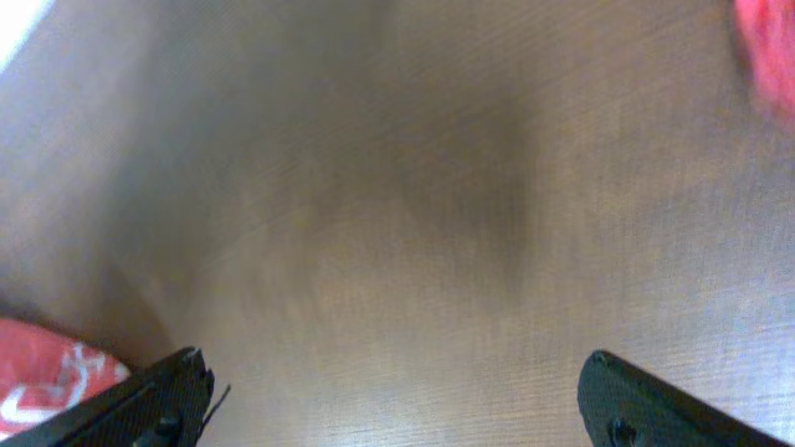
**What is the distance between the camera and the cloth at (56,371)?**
About 0.274 m.

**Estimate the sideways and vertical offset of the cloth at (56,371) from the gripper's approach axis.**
Left 0.232 m / down 0.136 m.

